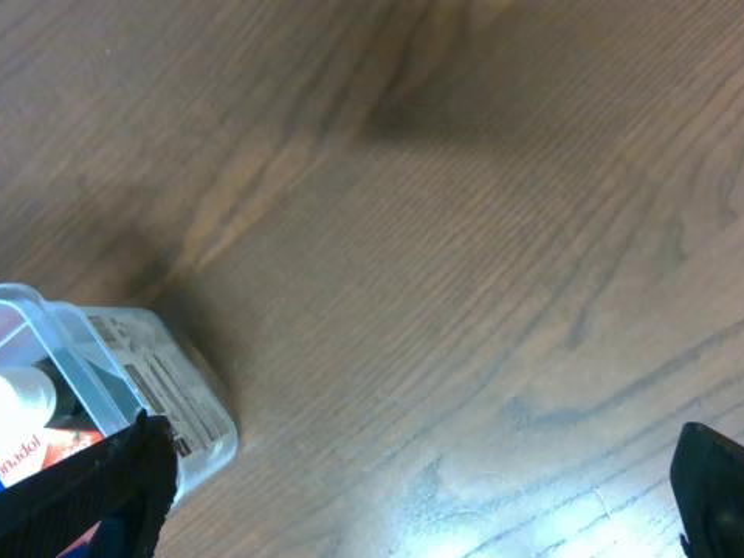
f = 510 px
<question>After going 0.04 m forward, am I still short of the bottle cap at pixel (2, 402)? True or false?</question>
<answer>true</answer>
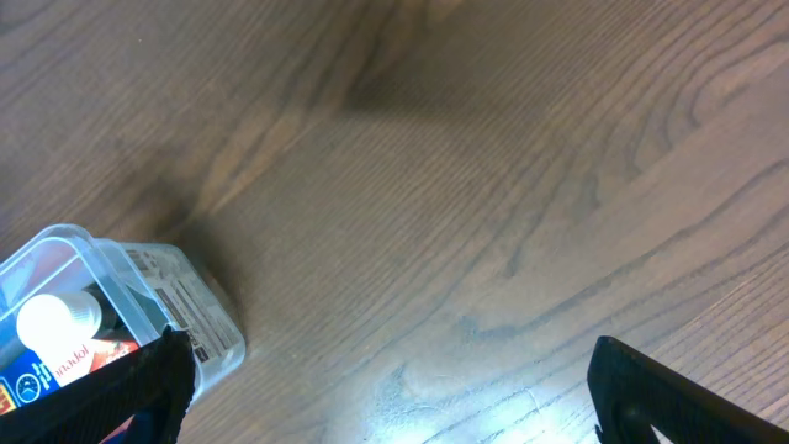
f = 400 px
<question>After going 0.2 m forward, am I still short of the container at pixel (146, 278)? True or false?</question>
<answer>false</answer>
